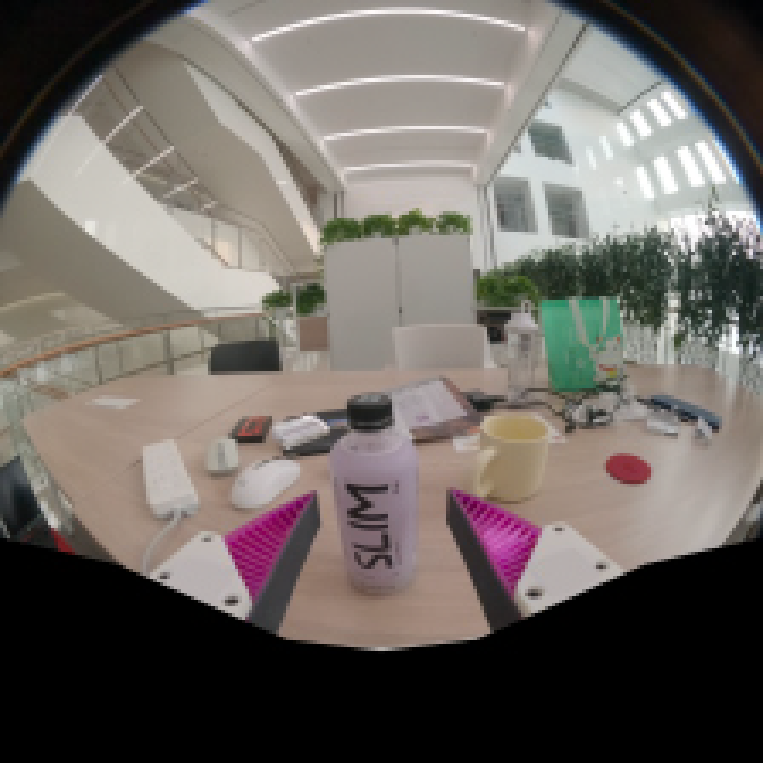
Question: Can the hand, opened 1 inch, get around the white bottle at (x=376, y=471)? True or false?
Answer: false

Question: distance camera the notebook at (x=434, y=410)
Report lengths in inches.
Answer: Its depth is about 23.4 inches.

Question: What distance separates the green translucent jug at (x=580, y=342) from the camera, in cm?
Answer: Depth: 66.9 centimetres.

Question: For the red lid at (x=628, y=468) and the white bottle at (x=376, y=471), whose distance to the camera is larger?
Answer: It would be the red lid.

